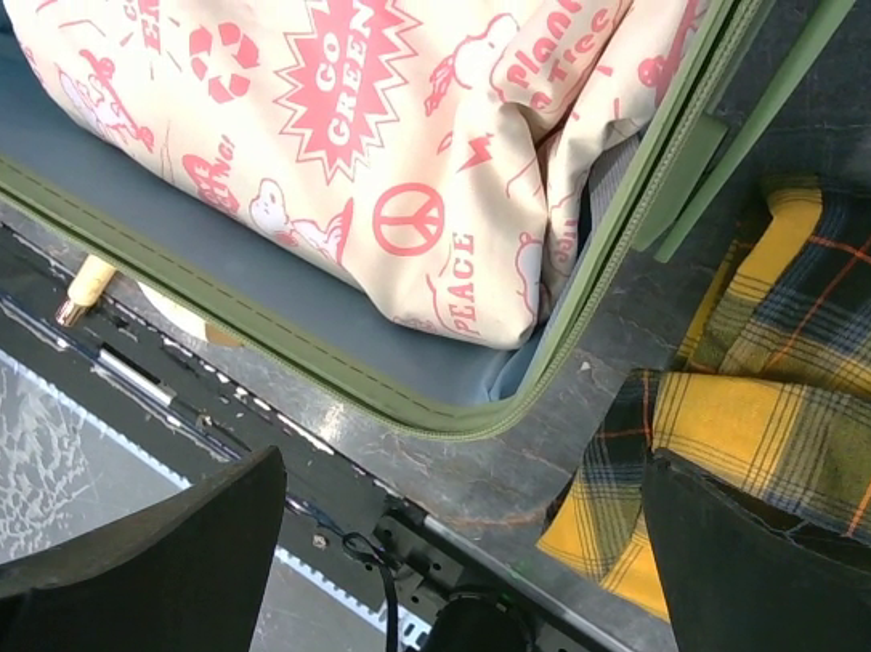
Question: Would the gripper's fingertips be short of the yellow plaid cloth at column 823, row 396 after a 4 centimeters push forward?
(A) No
(B) Yes
Answer: B

Question: To put the yellow plaid cloth at column 823, row 396 where the printed cloth at column 409, row 143 is, should it go right or left in the photo?
(A) left
(B) right
Answer: A

Question: Would you say the gripper sits to the left of the luggage at column 430, row 385?
(A) No
(B) Yes
Answer: A

